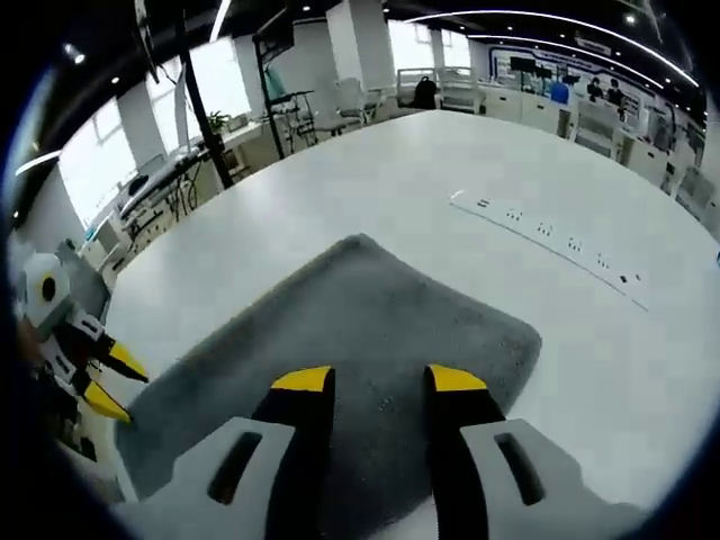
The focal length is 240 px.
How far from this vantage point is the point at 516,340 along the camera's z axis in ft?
0.407

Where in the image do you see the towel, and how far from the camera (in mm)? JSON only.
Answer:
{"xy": [350, 327], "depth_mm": 161}

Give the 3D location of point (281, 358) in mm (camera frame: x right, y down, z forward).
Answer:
(-63, 67, 146)

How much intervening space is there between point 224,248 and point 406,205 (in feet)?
0.835

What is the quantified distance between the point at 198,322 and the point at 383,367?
7.91 inches

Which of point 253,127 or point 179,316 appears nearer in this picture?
point 179,316

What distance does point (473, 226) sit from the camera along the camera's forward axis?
0.239m

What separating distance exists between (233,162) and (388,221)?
3.922 m

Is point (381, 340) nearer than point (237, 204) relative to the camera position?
Yes

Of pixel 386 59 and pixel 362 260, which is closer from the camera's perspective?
pixel 362 260

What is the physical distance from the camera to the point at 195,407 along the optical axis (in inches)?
4.50

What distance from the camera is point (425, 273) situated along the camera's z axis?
0.665ft

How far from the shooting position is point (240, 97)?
3.016 meters

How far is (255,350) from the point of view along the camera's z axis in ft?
0.495

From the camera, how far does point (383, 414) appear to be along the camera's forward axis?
0.113 metres

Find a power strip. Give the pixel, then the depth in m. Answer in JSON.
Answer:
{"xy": [546, 235], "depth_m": 0.212}

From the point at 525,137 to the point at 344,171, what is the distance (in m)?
0.496

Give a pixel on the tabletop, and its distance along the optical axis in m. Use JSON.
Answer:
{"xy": [450, 158], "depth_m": 0.387}

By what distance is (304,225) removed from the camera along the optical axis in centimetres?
28.7

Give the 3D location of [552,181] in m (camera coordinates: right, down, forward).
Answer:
(0.300, -0.133, 0.297)
